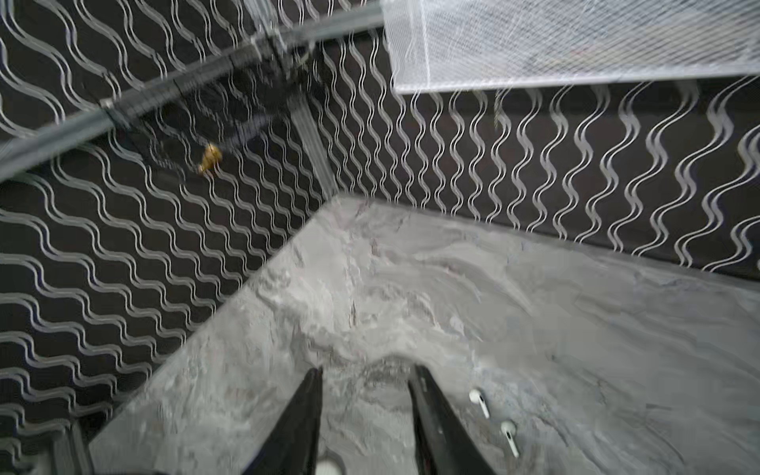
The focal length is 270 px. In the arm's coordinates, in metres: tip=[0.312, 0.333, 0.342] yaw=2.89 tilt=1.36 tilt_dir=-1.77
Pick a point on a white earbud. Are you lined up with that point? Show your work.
White earbud: pixel (477, 399)
Spot straight below the gripper: below the image
Error right in the image ≈ 0.075 m
Error up in the image ≈ 0.100 m
Image right, in the arm's axes = (cos(yaw), sin(yaw)) = (cos(2.89), sin(2.89)) = (-0.969, 0.249)
Image up, in the arm's axes = (-sin(yaw), cos(yaw)) = (-0.249, -0.969)
Move = error right * image right + error up * image up = 0.075 * (-0.969, 0.249) + 0.100 * (-0.249, -0.969) = (-0.098, -0.078) m
New position = tip + move = (0.312, 0.333) + (-0.098, -0.078) = (0.214, 0.255) m
Length of the move = sqrt((-0.098)^2 + (-0.078)^2) = 0.125 m
Lined up (within 0.02 m)? 0.125 >= 0.02, so no
